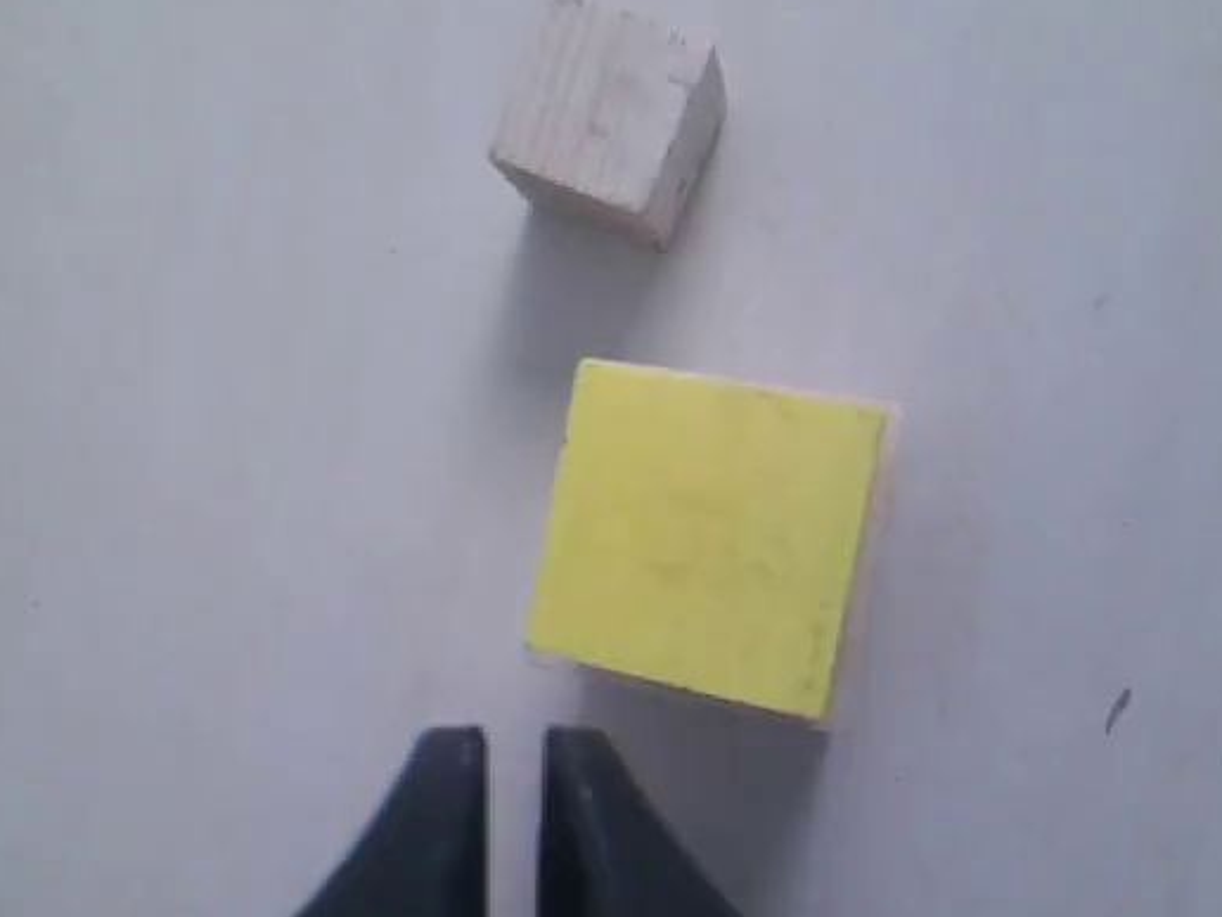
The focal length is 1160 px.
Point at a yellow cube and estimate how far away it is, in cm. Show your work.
Position in the image: (714, 498)
Endpoints: (675, 686), (735, 382)
Size in pixels = √((735 − 675)² + (686 − 382)²) = 310 px
True size ≈ 6.0 cm
Distance = focal length × true size / size in pixels = 1160 × 6.0 / 310 = 22.5 cm
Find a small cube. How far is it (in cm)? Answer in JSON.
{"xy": [619, 95], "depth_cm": 32.1}
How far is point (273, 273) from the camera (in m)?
0.403
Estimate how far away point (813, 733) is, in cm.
35.3
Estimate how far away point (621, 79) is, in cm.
32.0
